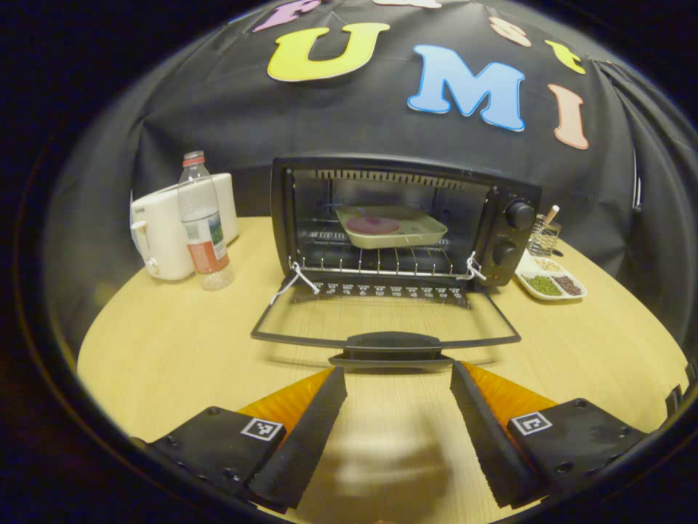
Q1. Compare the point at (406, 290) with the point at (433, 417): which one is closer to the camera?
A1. point at (433, 417)

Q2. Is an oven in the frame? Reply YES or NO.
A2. YES

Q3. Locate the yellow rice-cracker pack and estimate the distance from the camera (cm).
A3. not visible

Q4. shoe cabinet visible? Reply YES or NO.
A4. NO

